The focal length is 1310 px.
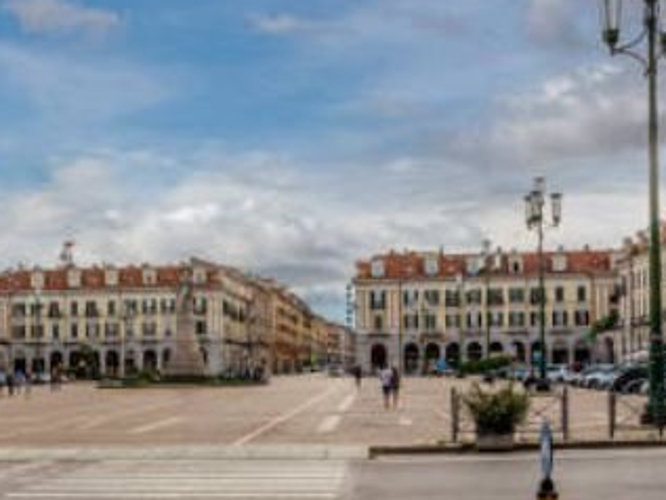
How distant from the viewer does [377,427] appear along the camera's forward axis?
3408 centimetres

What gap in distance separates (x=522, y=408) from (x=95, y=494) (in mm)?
10254

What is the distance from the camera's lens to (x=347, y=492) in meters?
17.3

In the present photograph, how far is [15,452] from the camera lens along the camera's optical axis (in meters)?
25.1

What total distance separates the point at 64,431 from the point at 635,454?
15747 millimetres

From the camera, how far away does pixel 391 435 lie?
98.2ft

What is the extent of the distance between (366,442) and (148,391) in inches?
2047

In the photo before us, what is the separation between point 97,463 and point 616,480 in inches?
353

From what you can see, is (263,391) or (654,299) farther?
(263,391)

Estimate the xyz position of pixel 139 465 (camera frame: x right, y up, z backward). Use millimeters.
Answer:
(-3307, -3697, -22231)

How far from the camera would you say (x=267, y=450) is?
24.6 metres

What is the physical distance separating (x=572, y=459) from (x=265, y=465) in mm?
5429

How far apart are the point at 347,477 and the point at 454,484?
67.7 inches

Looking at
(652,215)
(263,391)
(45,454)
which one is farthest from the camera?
(263,391)

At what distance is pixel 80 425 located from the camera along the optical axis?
37222 mm

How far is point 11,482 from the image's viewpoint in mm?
19087

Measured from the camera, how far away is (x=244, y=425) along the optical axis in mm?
35422

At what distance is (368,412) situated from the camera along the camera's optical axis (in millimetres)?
44075

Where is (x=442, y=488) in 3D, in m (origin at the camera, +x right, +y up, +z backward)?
(1.47, -3.24, -18.02)

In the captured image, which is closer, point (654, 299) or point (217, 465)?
point (217, 465)

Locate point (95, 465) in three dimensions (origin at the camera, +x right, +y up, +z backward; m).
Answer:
(-4.11, -3.74, -22.40)

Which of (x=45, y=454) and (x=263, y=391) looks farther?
(x=263, y=391)

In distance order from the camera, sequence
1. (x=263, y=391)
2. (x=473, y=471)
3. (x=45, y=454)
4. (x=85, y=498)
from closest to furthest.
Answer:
(x=85, y=498), (x=473, y=471), (x=45, y=454), (x=263, y=391)
